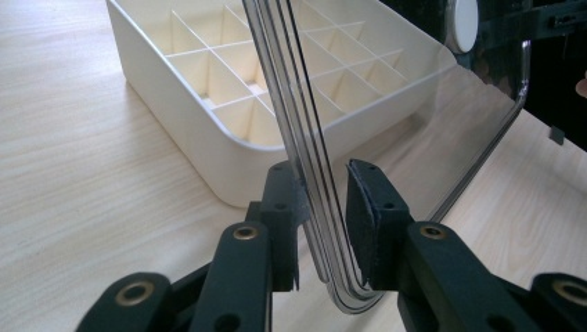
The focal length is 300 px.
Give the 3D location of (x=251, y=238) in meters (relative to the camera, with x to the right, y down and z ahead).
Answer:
(-0.010, 0.017, 0.069)

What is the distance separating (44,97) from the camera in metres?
0.230

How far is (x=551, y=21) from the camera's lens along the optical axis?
0.810 feet

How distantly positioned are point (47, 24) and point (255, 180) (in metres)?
0.267

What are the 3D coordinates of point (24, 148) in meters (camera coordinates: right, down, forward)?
(-0.182, -0.012, 0.201)

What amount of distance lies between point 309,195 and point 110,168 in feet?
0.599

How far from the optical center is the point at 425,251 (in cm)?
6.4

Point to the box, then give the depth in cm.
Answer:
[172,89], 19.4 cm

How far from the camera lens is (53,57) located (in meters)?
0.258

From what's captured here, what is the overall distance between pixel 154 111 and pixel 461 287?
245 mm

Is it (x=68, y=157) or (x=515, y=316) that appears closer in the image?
(x=515, y=316)

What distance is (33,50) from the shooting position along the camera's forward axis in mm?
256

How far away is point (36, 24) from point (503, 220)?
48.7 cm

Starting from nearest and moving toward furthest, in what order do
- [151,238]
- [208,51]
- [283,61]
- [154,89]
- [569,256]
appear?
1. [283,61]
2. [151,238]
3. [154,89]
4. [208,51]
5. [569,256]

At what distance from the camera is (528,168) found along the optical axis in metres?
0.377

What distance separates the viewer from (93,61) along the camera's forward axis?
0.269 m

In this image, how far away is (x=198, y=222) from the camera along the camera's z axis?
8.13 inches

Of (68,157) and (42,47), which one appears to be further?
(42,47)
